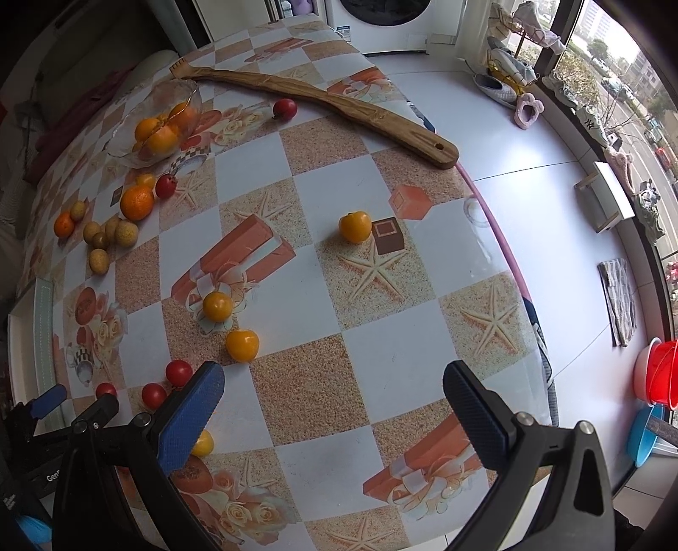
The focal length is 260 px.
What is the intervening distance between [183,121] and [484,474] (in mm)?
388

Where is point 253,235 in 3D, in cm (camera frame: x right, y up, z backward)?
(-5.8, 4.0, -18.3)

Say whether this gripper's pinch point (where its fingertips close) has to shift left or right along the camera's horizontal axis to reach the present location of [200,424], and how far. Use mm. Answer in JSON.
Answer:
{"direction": "left", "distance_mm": 53}

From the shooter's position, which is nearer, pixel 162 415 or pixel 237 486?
pixel 162 415

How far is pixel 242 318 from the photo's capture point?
170 millimetres

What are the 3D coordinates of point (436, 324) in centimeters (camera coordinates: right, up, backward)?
(6.6, -2.2, -15.5)

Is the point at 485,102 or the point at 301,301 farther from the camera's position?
the point at 485,102

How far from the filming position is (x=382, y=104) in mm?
202

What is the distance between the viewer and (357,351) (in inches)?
6.22

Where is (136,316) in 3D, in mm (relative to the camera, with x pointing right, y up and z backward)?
(-169, -23, -178)

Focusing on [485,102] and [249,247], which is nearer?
[249,247]

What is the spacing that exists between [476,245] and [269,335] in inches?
6.14

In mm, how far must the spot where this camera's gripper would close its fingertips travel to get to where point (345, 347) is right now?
31

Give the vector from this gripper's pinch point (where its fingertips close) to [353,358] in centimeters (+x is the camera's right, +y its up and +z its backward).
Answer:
(1.2, -0.6, -2.8)

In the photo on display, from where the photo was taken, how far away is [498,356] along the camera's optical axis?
143 mm

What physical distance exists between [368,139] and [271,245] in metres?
0.12

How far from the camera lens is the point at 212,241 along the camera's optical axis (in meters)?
0.19

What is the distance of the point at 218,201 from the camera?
194mm

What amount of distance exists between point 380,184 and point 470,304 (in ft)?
0.35

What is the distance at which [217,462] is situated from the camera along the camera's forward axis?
146 millimetres

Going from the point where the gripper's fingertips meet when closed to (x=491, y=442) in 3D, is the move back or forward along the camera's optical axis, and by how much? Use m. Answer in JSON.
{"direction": "back", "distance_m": 0.067}

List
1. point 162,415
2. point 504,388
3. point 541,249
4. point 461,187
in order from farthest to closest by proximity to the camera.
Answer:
point 541,249 > point 461,187 > point 504,388 > point 162,415

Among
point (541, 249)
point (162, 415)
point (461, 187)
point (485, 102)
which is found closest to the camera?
point (162, 415)

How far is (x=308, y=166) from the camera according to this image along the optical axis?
19.3cm

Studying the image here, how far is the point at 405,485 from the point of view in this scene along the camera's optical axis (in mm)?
129

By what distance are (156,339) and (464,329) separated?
22.7cm

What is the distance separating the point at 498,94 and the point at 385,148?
1.31m
